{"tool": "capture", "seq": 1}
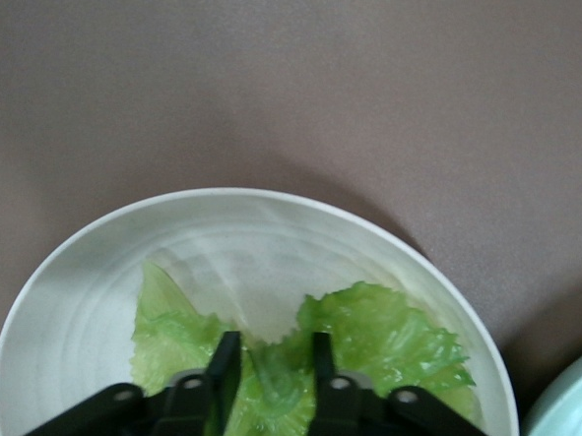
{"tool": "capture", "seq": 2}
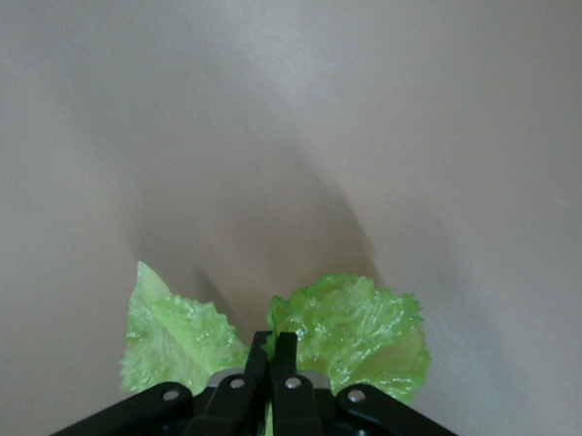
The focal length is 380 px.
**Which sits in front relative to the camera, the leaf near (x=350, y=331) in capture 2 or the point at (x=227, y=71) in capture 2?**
leaf near (x=350, y=331) in capture 2

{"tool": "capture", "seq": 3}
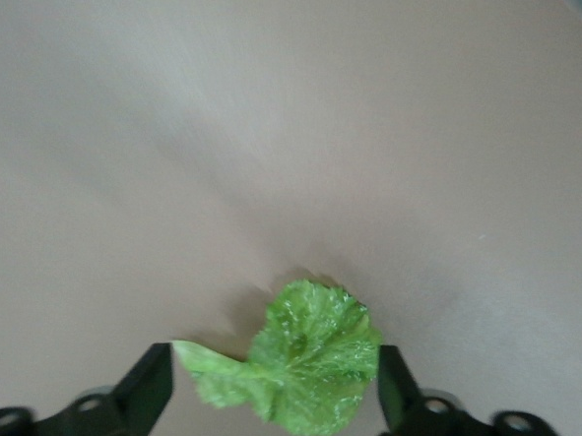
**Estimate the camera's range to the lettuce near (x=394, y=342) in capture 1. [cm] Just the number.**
14.8

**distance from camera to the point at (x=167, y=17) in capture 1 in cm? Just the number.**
15.5

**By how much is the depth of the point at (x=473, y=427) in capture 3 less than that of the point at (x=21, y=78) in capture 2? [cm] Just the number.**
13.4

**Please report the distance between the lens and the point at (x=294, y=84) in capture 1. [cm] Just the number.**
15.5

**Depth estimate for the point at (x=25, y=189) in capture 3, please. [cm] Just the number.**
29.7

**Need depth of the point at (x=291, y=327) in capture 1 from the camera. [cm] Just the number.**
16.8

